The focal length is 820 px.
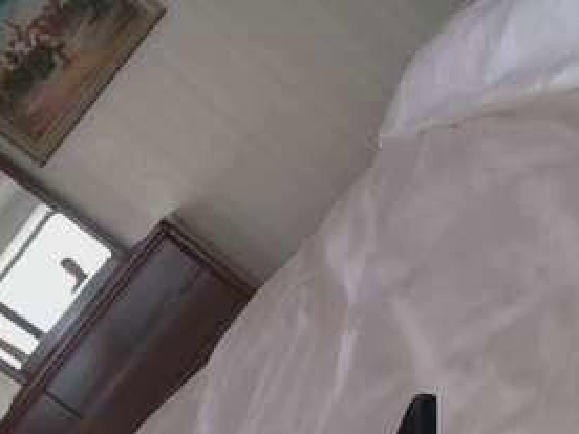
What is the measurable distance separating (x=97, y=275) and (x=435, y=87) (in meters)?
2.39

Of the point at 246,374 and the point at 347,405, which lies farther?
the point at 246,374

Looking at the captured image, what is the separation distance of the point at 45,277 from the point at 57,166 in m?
0.44

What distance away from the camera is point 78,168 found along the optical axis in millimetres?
3367

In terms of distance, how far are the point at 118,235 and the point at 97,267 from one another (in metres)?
0.15

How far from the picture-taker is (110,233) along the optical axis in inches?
133.10

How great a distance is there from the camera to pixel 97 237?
10.971 ft

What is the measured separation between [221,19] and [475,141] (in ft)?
8.75

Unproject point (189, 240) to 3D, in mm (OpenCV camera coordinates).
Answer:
(-345, 87, 2968)

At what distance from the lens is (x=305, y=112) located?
3.42 meters

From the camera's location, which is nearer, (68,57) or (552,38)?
(552,38)

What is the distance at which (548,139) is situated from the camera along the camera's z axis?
652 millimetres

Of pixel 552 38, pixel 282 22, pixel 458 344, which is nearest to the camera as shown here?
pixel 458 344

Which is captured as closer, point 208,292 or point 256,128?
point 208,292

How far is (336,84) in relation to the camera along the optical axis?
11.236ft

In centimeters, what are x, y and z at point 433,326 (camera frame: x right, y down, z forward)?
(10.2, 7.7, 57.3)

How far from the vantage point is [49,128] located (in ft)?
10.97

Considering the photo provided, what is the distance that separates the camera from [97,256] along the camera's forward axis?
335.9 cm

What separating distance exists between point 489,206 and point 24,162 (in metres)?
2.94

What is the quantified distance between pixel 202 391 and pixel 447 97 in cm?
57.5

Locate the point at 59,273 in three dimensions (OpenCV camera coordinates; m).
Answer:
(-0.900, 0.231, 3.351)

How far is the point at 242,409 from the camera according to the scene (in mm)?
906

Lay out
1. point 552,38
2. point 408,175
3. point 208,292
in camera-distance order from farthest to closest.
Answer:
point 208,292 → point 408,175 → point 552,38
